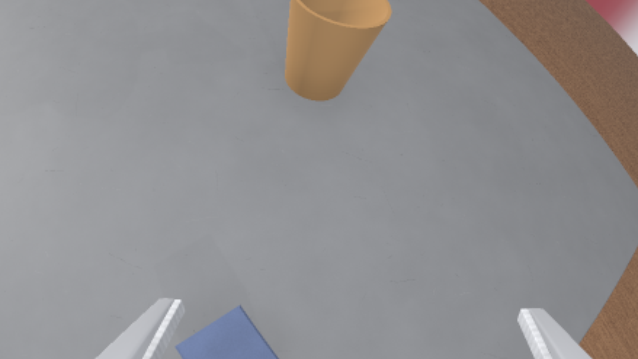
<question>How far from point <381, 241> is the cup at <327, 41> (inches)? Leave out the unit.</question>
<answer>6.0</answer>
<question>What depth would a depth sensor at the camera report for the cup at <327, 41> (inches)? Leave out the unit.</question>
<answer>10.4</answer>
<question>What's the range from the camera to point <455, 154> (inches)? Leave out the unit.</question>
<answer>13.4</answer>
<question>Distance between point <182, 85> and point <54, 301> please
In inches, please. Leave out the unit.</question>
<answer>7.9</answer>
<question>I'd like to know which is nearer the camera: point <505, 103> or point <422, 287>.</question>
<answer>point <422, 287></answer>
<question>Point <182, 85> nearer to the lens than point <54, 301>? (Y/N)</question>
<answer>N</answer>
